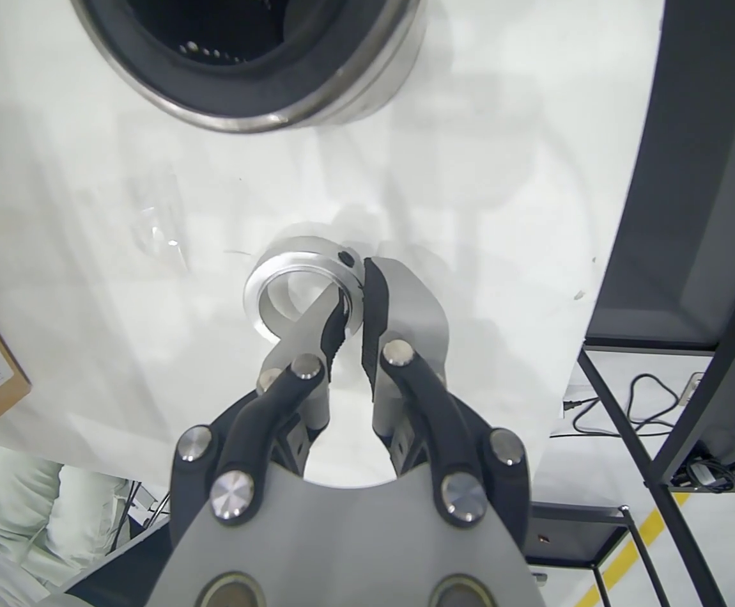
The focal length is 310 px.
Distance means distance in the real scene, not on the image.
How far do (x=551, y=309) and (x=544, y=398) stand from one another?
0.173 feet

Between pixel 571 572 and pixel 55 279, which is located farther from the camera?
pixel 571 572

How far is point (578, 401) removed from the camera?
898 mm

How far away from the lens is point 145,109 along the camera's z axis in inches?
4.10

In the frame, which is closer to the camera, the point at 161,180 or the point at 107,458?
the point at 161,180

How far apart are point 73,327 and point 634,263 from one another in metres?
0.909

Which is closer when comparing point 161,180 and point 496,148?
point 496,148

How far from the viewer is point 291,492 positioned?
60 millimetres

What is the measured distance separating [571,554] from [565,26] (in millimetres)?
1688

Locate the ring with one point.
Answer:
[282, 291]

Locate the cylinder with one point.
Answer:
(252,41)

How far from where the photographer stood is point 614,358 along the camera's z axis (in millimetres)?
815

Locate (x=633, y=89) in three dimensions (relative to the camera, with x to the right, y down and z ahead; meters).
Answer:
(0.079, -0.063, 0.080)

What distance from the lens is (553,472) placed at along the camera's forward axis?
1.088 metres

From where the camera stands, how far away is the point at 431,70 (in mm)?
86

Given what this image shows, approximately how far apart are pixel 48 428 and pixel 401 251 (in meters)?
0.371

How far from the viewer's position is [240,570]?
49 millimetres

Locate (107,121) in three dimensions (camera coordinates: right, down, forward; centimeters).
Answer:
(-10.4, -7.2, 10.8)

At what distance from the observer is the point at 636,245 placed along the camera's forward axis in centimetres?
62.6
